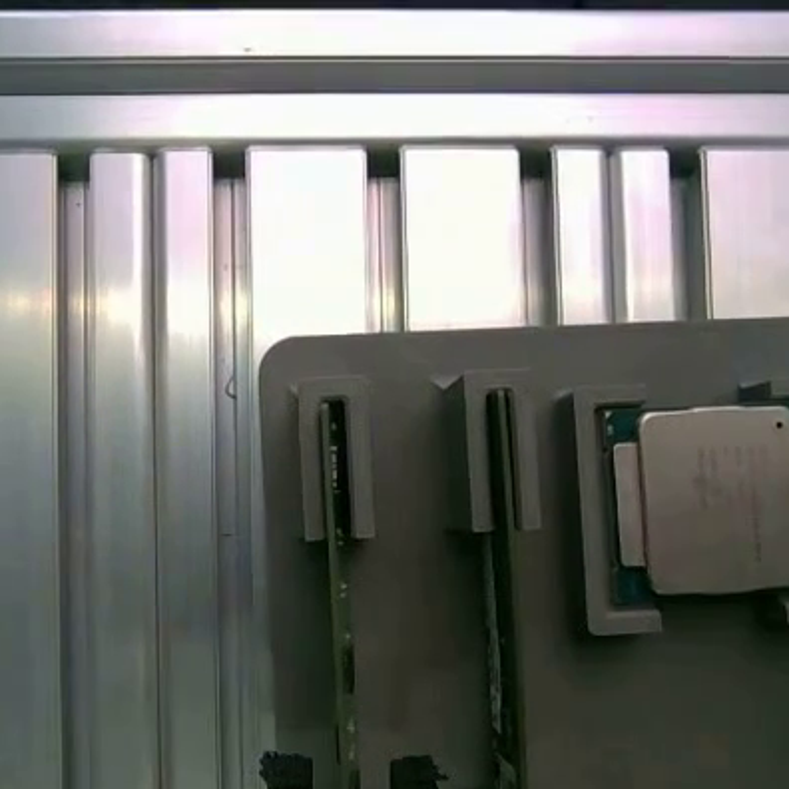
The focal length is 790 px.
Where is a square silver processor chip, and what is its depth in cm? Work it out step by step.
Pixel: (720, 469)
Opposite edges: (717, 407), (728, 592)
Size in pixels = sqrt((728 - 717)^2 + (592 - 407)^2) = 185 px
Physical size ≈ 4.3 cm
Depth = focal length * physical size / size in pixels = 790 * 4.3 / 185 = 18.4 cm
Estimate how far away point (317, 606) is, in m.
0.189
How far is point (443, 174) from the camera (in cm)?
20.2
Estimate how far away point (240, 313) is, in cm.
20.1
